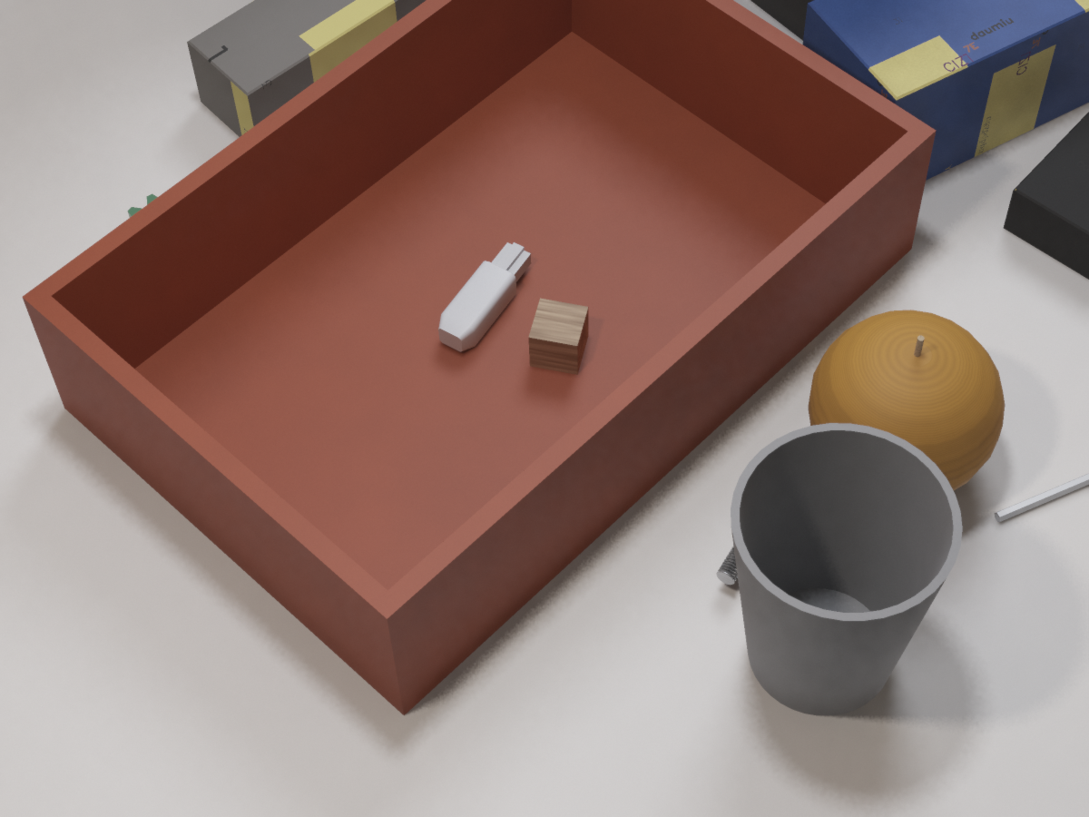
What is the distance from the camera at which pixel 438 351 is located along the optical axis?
0.841 meters

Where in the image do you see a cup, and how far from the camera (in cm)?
[838, 554], 75.7 cm

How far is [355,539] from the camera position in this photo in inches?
31.17

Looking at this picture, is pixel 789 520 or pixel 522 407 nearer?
pixel 789 520

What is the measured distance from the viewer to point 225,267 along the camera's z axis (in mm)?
845

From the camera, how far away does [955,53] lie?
843 millimetres

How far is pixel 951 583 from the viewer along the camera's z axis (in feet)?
2.556

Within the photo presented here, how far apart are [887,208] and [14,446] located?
1.192 ft

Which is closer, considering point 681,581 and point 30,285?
point 681,581

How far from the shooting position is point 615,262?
865 mm

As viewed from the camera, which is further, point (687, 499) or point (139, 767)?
point (687, 499)

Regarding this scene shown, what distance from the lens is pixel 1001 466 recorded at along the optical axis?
2.651 ft

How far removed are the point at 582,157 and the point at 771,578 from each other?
23.4cm

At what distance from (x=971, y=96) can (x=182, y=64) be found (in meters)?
0.356

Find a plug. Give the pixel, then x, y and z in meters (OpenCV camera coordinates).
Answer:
[483,298], at (-0.025, -0.045, 0.838)

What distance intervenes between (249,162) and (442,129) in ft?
0.396

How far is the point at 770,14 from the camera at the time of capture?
94.7 centimetres

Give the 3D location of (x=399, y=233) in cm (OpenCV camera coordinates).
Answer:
(-6.2, -7.5, 87.7)

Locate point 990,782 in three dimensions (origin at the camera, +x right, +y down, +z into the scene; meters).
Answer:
(0.160, 0.134, 0.733)
